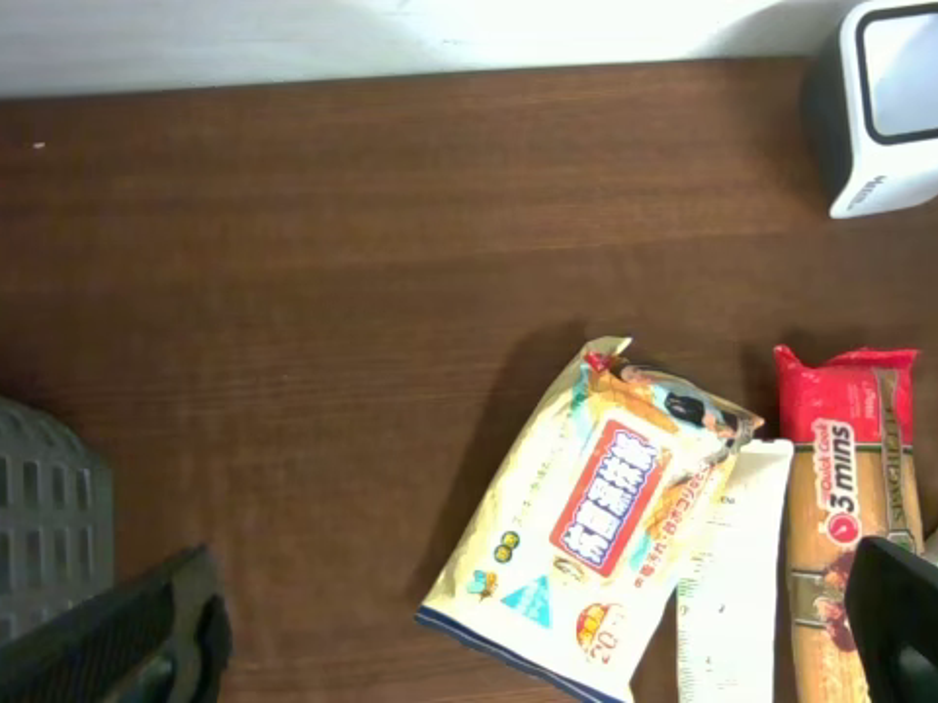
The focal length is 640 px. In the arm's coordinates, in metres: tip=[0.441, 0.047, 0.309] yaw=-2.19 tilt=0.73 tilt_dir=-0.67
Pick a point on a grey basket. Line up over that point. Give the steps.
Grey basket: pixel (0, 528)
Going straight down, the gripper lands at: (514, 540)
Gap right in the image: about -0.235 m
Gap up in the image: about 0.003 m
Image right, in the arm's axes = (cos(yaw), sin(yaw)) = (cos(-2.19), sin(-2.19)) = (-0.580, -0.814)
Image up, in the arm's axes = (-sin(yaw), cos(yaw)) = (0.814, -0.580)
Move = gap right * image right + gap up * image up = -0.235 * (-0.580, -0.814) + 0.003 * (0.814, -0.580) = (0.139, 0.190) m
New position = tip + move = (0.441, 0.047) + (0.139, 0.190) = (0.580, 0.237) m
Distance to move = sqrt(0.139^2 + 0.190^2) = 0.235 m
Lined up to begin with (within 0.02 m)? 0.235 >= 0.02, so no
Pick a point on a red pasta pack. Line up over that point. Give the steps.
Red pasta pack: pixel (851, 510)
Going straight down, the gripper lands at: (514, 540)
Gap right in the image: about 0.202 m
Gap up in the image: about 0.020 m
Image right, in the arm's axes = (cos(yaw), sin(yaw)) = (cos(-2.19), sin(-2.19)) = (-0.580, -0.814)
Image up, in the arm's axes = (-sin(yaw), cos(yaw)) = (0.814, -0.580)
Move = gap right * image right + gap up * image up = 0.202 * (-0.580, -0.814) + 0.020 * (0.814, -0.580) = (-0.101, -0.176) m
New position = tip + move = (0.441, 0.047) + (-0.101, -0.176) = (0.340, -0.129) m
Distance to move = sqrt((-0.101)^2 + (-0.176)^2) = 0.203 m
Lined up to begin with (within 0.02 m)? 0.203 >= 0.02, so no
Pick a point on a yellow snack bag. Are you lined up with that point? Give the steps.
Yellow snack bag: pixel (587, 516)
Going straight down, the gripper lands at: (514, 540)
Gap right in the image: about 0.043 m
Gap up in the image: about 0.014 m
Image right, in the arm's axes = (cos(yaw), sin(yaw)) = (cos(-2.19), sin(-2.19)) = (-0.580, -0.814)
Image up, in the arm's axes = (-sin(yaw), cos(yaw)) = (0.814, -0.580)
Move = gap right * image right + gap up * image up = 0.043 * (-0.580, -0.814) + 0.014 * (0.814, -0.580) = (-0.014, -0.043) m
New position = tip + move = (0.441, 0.047) + (-0.014, -0.043) = (0.427, 0.004) m
Distance to move = sqrt((-0.014)^2 + (-0.043)^2) = 0.045 m
Lined up (within 0.02 m)? 0.045 >= 0.02, so no
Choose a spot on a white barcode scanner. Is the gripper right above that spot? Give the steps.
White barcode scanner: pixel (899, 98)
Going straight down, the gripper lands at: (514, 540)
Gap right in the image: about 0.244 m
Gap up in the image: about 0.281 m
Image right, in the arm's axes = (cos(yaw), sin(yaw)) = (cos(-2.19), sin(-2.19)) = (-0.580, -0.814)
Image up, in the arm's axes = (-sin(yaw), cos(yaw)) = (0.814, -0.580)
Move = gap right * image right + gap up * image up = 0.244 * (-0.580, -0.814) + 0.281 * (0.814, -0.580) = (0.087, -0.362) m
New position = tip + move = (0.441, 0.047) + (0.087, -0.362) = (0.528, -0.315) m
Distance to move = sqrt(0.087^2 + (-0.362)^2) = 0.372 m
Lined up (within 0.02 m)? 0.372 >= 0.02, so no
